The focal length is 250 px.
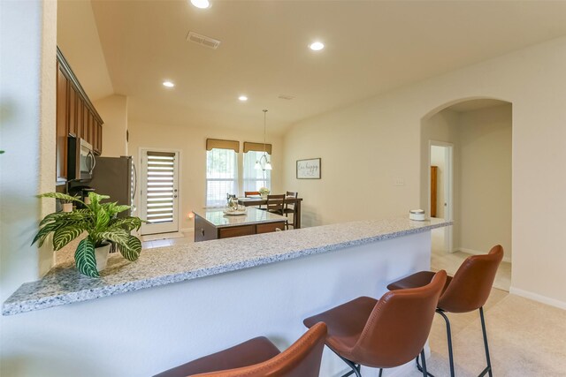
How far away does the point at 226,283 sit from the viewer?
1068mm

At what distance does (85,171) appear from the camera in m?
2.63

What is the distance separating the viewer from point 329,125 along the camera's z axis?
5527mm

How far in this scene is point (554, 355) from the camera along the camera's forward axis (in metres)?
1.92

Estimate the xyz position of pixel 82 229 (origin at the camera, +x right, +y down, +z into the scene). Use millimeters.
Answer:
(-613, 125, 771)

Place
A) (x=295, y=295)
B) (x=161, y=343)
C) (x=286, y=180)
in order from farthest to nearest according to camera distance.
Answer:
(x=286, y=180), (x=295, y=295), (x=161, y=343)

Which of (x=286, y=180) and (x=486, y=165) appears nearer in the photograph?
(x=486, y=165)

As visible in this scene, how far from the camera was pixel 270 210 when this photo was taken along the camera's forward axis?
5.20 m

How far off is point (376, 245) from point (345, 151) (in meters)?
3.72

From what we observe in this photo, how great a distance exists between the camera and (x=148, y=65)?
3.34 m

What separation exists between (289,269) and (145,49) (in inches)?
122

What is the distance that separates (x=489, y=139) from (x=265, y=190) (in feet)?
13.7

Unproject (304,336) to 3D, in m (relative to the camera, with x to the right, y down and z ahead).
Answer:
(0.06, 0.40, 0.67)

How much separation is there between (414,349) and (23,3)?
179 cm

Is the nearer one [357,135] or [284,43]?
[284,43]

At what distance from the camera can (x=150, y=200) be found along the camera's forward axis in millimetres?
5855

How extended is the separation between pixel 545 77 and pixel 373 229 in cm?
284

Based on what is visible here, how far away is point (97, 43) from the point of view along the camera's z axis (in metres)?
2.81

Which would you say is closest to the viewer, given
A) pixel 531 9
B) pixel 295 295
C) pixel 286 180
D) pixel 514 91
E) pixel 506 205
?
pixel 295 295

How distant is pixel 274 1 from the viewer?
2121 millimetres

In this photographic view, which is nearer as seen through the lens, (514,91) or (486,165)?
(514,91)

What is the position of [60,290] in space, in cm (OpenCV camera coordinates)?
(-63, 29, 72)

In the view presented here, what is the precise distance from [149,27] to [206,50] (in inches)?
24.4
